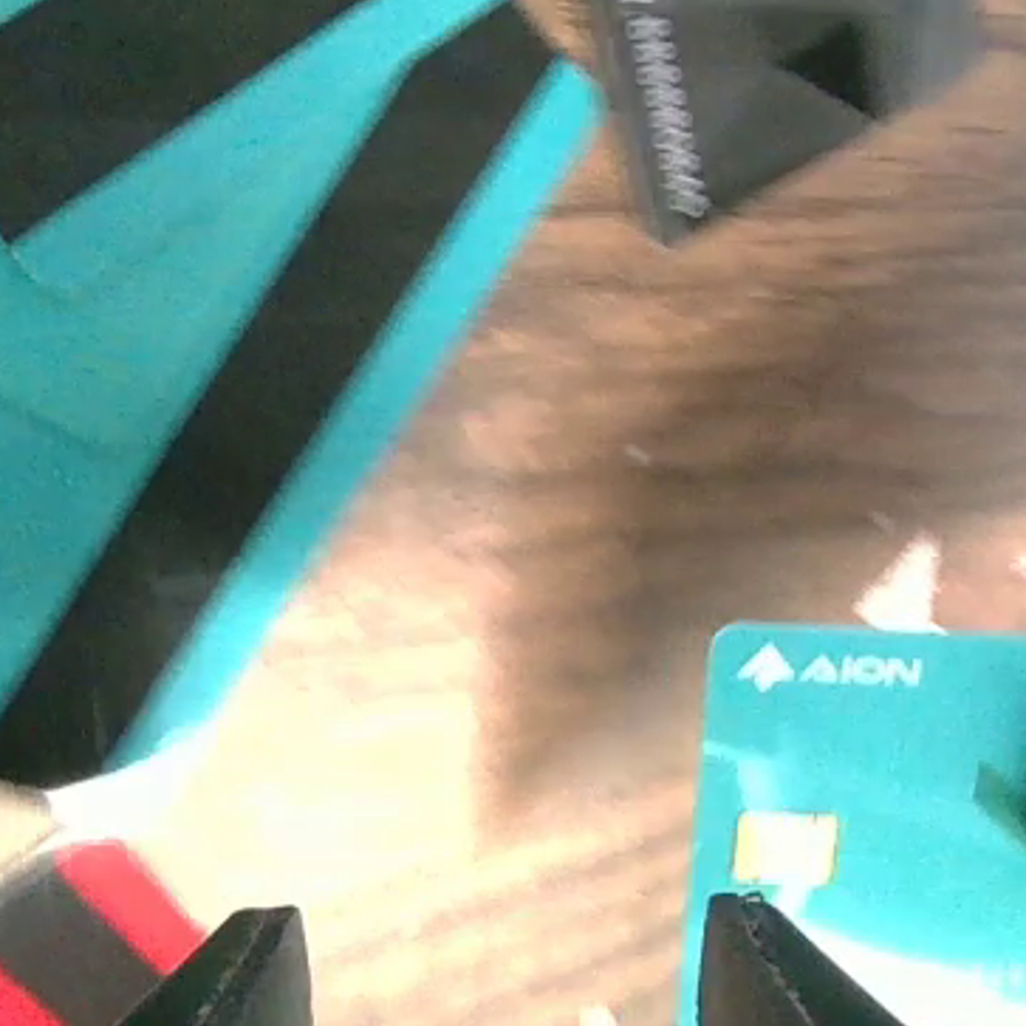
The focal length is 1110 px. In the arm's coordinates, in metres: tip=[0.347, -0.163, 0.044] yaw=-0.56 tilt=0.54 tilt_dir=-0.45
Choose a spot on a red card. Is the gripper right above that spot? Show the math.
Red card: at (9, 1024)
Spot straight below the gripper: (339, 776)
Error right in the image ≈ -0.038 m
Error up in the image ≈ -0.018 m
Image right, in the arm's axes = (cos(yaw), sin(yaw)) = (cos(-0.56), sin(-0.56)) = (0.847, -0.531)
Image up, in the arm's axes = (-sin(yaw), cos(yaw)) = (0.531, 0.847)
Move = error right * image right + error up * image up = -0.038 * (0.847, -0.531) + (-0.018) * (0.531, 0.847) = (-0.042, 0.005) m
New position = tip + move = (0.347, -0.163) + (-0.042, 0.005) = (0.305, -0.158) m
Distance to move = sqrt((-0.042)^2 + 0.005^2) = 0.042 m
Lined up (within 0.02 m)? 0.042 >= 0.02, so no
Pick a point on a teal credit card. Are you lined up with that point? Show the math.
Teal credit card: at (914, 826)
Spot straight below the gripper: (339, 776)
Error right in the image ≈ 0.049 m
Error up in the image ≈ -0.003 m
Image right, in the arm's axes = (cos(yaw), sin(yaw)) = (cos(-0.56), sin(-0.56)) = (0.847, -0.531)
Image up, in the arm's axes = (-sin(yaw), cos(yaw)) = (0.531, 0.847)
Move = error right * image right + error up * image up = 0.049 * (0.847, -0.531) + (-0.003) * (0.531, 0.847) = (0.040, -0.029) m
New position = tip + move = (0.347, -0.163) + (0.040, -0.029) = (0.387, -0.192) m
Distance to move = sqrt(0.040^2 + (-0.029)^2) = 0.049 m
Lined up (within 0.02 m)? 0.049 >= 0.02, so no
